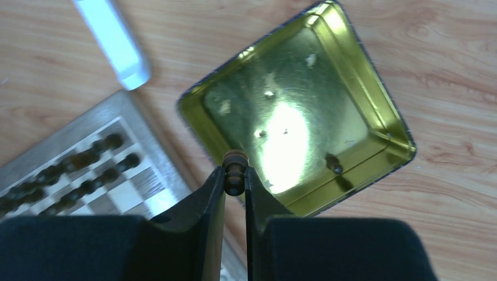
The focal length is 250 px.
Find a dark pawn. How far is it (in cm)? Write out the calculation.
Location: (130, 162)
Endpoints: (117, 170), (138, 156)
Apparent size = √((138 - 117)² + (170 - 156)²) = 25 px
True size ≈ 2.7 cm
Depth = focal length · true size / apparent size = 250 · 2.7 / 25 = 27.0 cm
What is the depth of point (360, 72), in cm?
25.4
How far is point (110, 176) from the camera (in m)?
0.27
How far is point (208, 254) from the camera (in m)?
0.07
